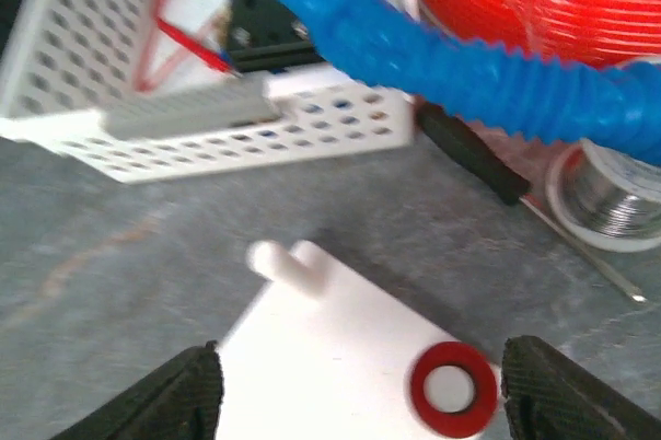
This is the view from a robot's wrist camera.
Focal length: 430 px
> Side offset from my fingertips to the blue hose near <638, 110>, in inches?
3.3 in to the right
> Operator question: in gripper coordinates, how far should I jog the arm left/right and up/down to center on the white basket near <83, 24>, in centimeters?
16.6 cm to the left, 6.2 cm up
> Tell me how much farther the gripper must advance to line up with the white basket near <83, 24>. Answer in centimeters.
21.0 cm
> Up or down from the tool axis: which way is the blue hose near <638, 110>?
up
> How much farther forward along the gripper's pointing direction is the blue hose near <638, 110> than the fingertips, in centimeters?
5.7 cm
